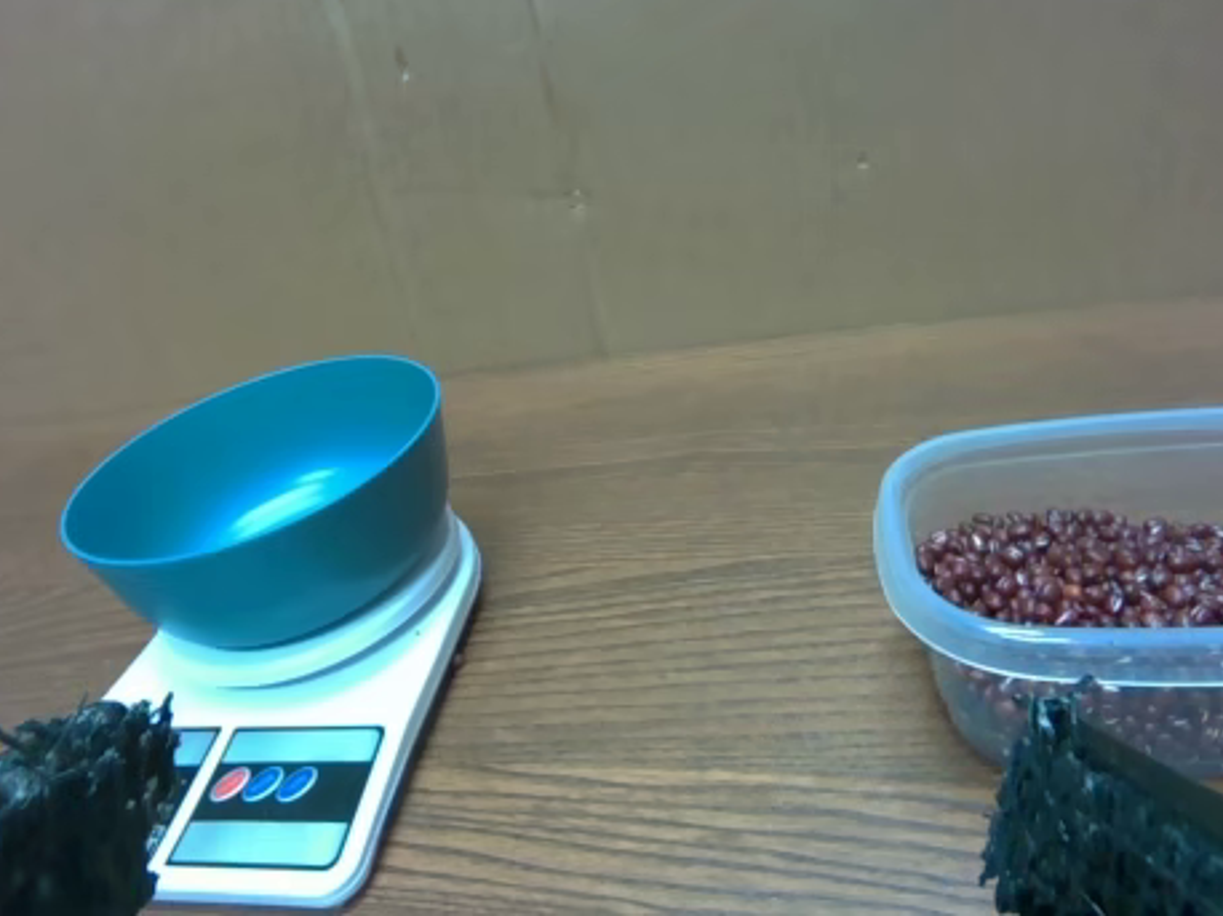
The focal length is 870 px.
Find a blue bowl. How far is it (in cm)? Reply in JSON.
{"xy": [247, 490], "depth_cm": 44.3}
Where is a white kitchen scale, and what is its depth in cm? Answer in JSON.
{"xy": [300, 717], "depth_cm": 33.9}
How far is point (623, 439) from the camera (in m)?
0.529
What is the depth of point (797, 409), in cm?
51.4
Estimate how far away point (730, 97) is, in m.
0.543
